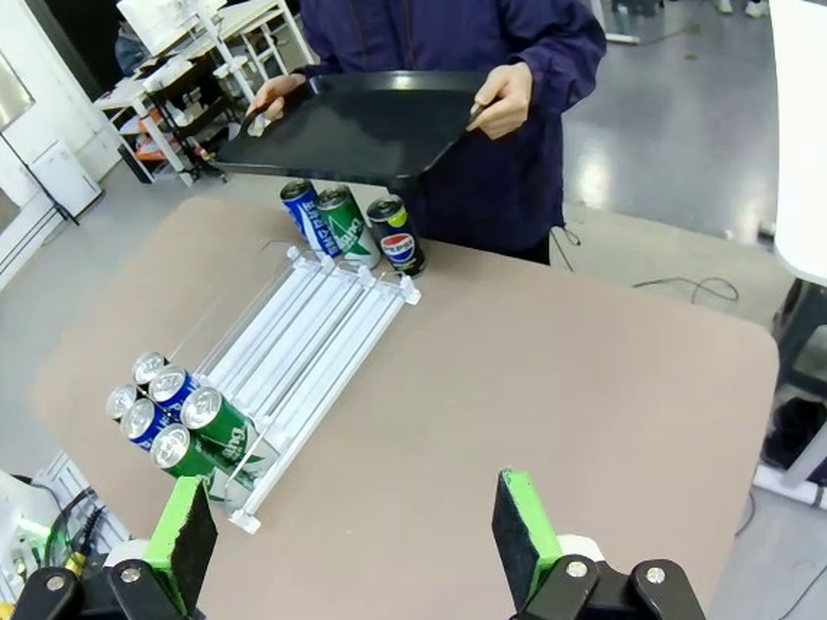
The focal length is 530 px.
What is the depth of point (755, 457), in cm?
41.7
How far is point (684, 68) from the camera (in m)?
2.22
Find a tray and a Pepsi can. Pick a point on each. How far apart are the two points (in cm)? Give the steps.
Tray: at (352, 128), depth ≈ 70.2 cm
Pepsi can: at (394, 229), depth ≈ 66.9 cm
Difference in the image plane ≈ 16.1 cm
Depth difference = 70.2 − 66.9 = 3.3 cm
Total distance = √(difference in the image plane² + depth difference²) = √(16.1² + 3.3²) = 16.4 cm
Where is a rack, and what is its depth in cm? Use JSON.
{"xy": [287, 357], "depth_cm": 72.4}
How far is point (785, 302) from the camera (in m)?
1.29
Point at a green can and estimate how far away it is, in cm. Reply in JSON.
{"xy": [229, 435], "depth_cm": 54.3}
